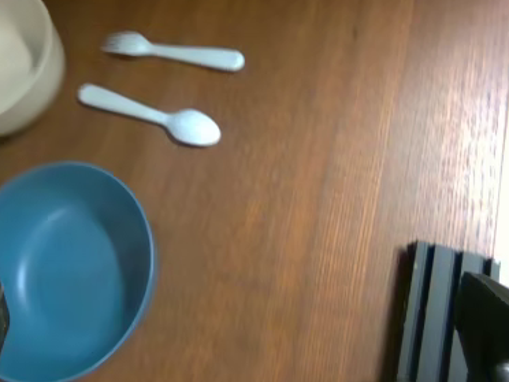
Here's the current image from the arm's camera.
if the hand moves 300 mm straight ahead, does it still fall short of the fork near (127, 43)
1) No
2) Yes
2
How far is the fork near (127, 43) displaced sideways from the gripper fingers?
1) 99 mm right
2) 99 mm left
2
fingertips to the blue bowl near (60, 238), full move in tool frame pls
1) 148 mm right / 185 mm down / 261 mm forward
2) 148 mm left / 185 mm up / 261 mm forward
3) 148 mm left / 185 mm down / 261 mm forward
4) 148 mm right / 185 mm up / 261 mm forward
3
